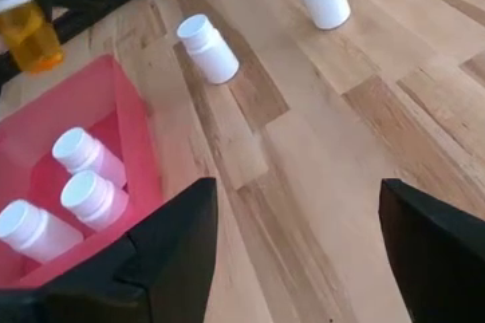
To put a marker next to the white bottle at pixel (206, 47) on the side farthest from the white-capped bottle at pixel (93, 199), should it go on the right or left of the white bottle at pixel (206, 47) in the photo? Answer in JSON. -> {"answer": "right"}
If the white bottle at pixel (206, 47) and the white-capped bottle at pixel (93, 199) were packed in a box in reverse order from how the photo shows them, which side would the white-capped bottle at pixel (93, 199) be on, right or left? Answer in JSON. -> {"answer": "right"}
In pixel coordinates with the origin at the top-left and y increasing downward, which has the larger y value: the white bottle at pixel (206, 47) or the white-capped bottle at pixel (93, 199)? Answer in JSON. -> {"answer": "the white-capped bottle"}
